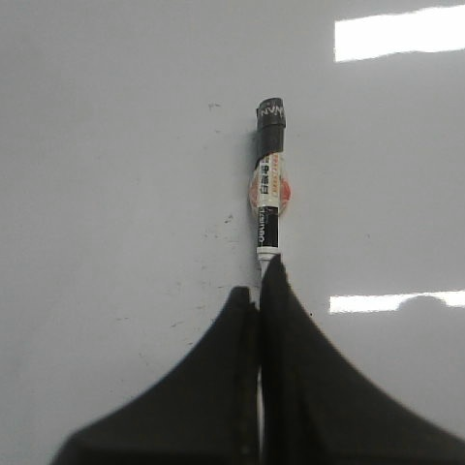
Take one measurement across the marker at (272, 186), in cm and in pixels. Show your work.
Physical size ≈ 1.7 cm
Opposite edges: (257, 186), (281, 186)
Size in pixels = 281 − 257 = 24 px
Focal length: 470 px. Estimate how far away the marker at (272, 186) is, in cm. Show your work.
Depth = focal length × physical size / size in pixels = 470 × 1.7 / 24 = 33.3 cm
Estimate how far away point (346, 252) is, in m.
0.34
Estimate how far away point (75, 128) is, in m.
0.38
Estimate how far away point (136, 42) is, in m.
0.39
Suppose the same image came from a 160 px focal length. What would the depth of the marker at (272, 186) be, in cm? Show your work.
Depth = focal length × physical size / size in pixels = 160 × 1.7 / 24 = 11.3 cm
